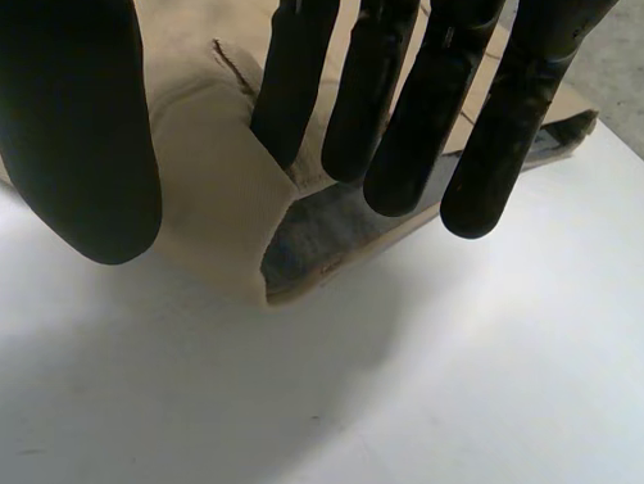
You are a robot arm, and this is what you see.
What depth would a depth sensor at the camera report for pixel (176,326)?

Maybe 22.5 centimetres.

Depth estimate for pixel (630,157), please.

Roughly 53.1 centimetres.

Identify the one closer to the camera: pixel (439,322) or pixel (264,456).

It looks like pixel (264,456) is nearer.

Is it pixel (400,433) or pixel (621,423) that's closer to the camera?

It looks like pixel (400,433) is nearer.

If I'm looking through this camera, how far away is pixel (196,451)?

Close to 20.3 centimetres.

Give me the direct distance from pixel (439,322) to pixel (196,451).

Somewhere around 15.4 centimetres.

